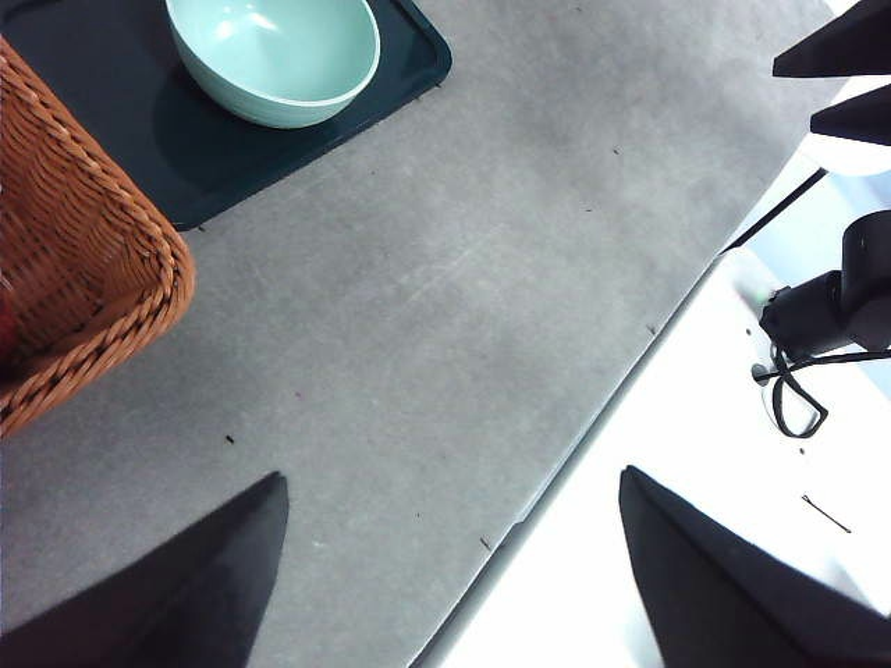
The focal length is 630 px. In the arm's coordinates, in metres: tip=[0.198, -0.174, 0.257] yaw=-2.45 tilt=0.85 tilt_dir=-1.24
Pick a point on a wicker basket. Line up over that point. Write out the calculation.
Wicker basket: pixel (85, 277)
Spot straight below the gripper: (286, 572)
Gap right in the image ~ -0.116 m
Gap up in the image ~ 0.135 m
Image right, in the arm's axes = (cos(yaw), sin(yaw)) = (cos(-2.45), sin(-2.45)) = (-0.770, -0.638)
Image up, in the arm's axes = (-sin(yaw), cos(yaw)) = (0.638, -0.770)
Move = gap right * image right + gap up * image up = -0.116 * (-0.770, -0.638) + 0.135 * (0.638, -0.770) = (0.175, -0.030) m
Target = tip + move = (0.198, -0.174) + (0.175, -0.030) = (0.373, -0.204) m
Distance to move = sqrt(0.175**2 + (-0.030)**2) = 0.178 m
Lined up already (within 0.02 m)? 0.178 >= 0.02, so no
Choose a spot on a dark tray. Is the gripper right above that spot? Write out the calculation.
Dark tray: pixel (403, 63)
Spot straight below the gripper: (286, 572)
Gap right in the image ~ 0.046 m
Gap up in the image ~ 0.350 m
Image right, in the arm's axes = (cos(yaw), sin(yaw)) = (cos(-2.45), sin(-2.45)) = (-0.770, -0.638)
Image up, in the arm's axes = (-sin(yaw), cos(yaw)) = (0.638, -0.770)
Move = gap right * image right + gap up * image up = 0.046 * (-0.770, -0.638) + 0.350 * (0.638, -0.770) = (0.188, -0.299) m
Target = tip + move = (0.198, -0.174) + (0.188, -0.299) = (0.386, -0.473) m
Distance to move = sqrt(0.188**2 + (-0.299)**2) = 0.353 m
Lined up (within 0.02 m)? 0.353 >= 0.02, so no
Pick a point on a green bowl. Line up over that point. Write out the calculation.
Green bowl: pixel (274, 57)
Spot straight below the gripper: (286, 572)
Gap right in the image ~ -0.042 m
Gap up in the image ~ 0.318 m
Image right, in the arm's axes = (cos(yaw), sin(yaw)) = (cos(-2.45), sin(-2.45)) = (-0.770, -0.638)
Image up, in the arm's axes = (-sin(yaw), cos(yaw)) = (0.638, -0.770)
Move = gap right * image right + gap up * image up = -0.042 * (-0.770, -0.638) + 0.318 * (0.638, -0.770) = (0.235, -0.218) m
Target = tip + move = (0.198, -0.174) + (0.235, -0.218) = (0.433, -0.392) m
Distance to move = sqrt(0.235**2 + (-0.218)**2) = 0.321 m
Lined up already (within 0.02 m)? 0.321 >= 0.02, so no
